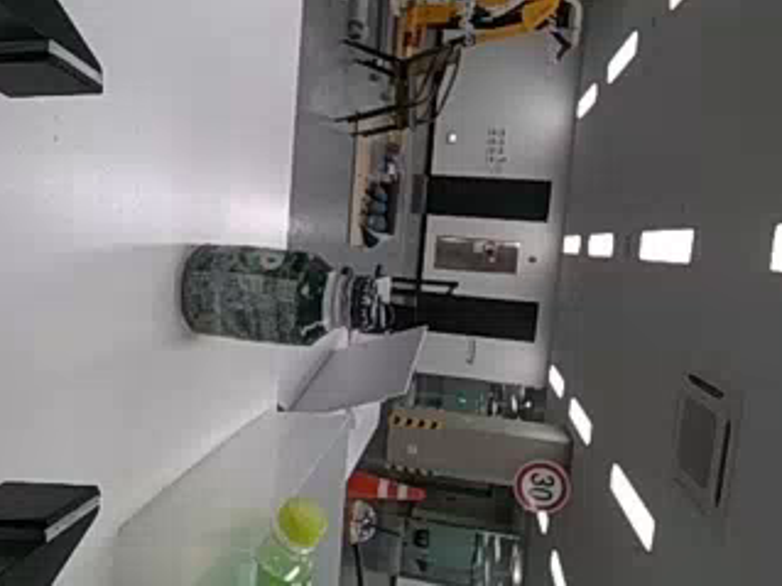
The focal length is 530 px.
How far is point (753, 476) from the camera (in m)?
3.10
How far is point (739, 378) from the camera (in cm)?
332.0
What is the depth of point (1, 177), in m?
0.22
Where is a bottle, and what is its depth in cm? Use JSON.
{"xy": [297, 528], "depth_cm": 31.6}
